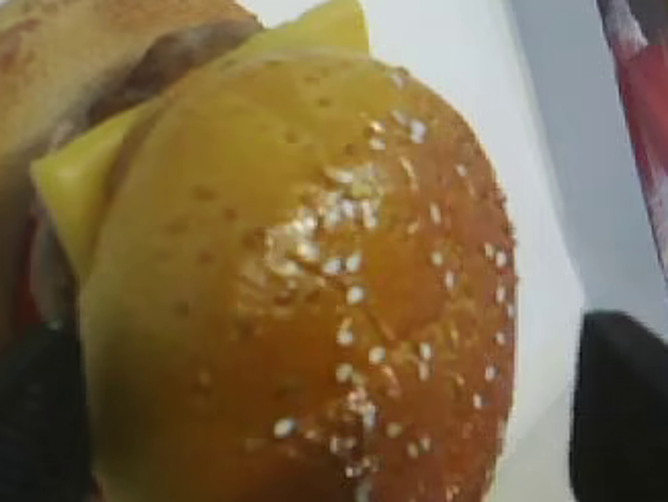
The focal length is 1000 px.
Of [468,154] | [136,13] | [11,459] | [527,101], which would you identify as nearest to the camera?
[11,459]

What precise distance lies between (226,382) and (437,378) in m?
0.028

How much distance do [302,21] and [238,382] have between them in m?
0.080

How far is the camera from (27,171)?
148 millimetres

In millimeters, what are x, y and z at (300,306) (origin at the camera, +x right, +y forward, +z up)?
(-4, 117, -6)

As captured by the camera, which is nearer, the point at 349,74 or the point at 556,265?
the point at 349,74

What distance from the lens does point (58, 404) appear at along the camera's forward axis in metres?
0.109

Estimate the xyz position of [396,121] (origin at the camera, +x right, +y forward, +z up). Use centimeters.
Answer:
(0.8, 13.0, 1.7)

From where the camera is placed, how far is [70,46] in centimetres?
15.8

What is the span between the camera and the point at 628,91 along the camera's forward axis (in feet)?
1.037

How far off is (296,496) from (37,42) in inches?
3.26

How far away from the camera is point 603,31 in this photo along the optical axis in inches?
11.96

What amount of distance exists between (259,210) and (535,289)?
211mm

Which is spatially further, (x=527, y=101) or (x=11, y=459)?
(x=527, y=101)

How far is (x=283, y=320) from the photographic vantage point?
116 millimetres

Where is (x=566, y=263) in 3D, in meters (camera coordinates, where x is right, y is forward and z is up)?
(0.077, 0.333, -0.004)

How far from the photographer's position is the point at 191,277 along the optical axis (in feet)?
0.380

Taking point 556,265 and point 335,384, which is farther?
point 556,265

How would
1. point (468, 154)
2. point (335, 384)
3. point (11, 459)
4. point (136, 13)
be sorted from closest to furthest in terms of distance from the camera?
1. point (11, 459)
2. point (335, 384)
3. point (468, 154)
4. point (136, 13)

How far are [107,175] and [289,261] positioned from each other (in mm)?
30

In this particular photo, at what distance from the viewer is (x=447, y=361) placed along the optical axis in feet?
0.426

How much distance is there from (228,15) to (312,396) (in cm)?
9.5

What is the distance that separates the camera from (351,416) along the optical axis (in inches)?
4.65
